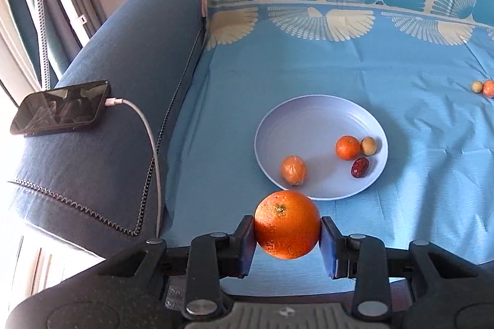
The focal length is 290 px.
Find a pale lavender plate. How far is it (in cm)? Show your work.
Position in the image: (305, 126)
Edge pixels: (259, 125), (383, 168)
Size in pixels = sqrt((383 - 259)^2 + (168 - 125)^2) = 131 px
Actual size ≈ 19.6 cm
Depth = focal length * actual size / size in pixels = 290 * 19.6 / 131 = 43.4 cm
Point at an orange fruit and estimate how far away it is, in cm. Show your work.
Position in the image: (287, 223)
Edge pixels: (287, 190), (287, 259)
Size in pixels = 259 - 190 = 69 px
Actual size ≈ 3.4 cm
Depth = focal length * actual size / size in pixels = 290 * 3.4 / 69 = 14.3 cm
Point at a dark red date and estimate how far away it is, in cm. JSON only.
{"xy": [361, 165], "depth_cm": 39.8}
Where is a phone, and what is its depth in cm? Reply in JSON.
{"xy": [72, 107], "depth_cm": 28.6}
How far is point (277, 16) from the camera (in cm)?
67.3
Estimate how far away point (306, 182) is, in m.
0.402
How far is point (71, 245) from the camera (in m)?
0.229
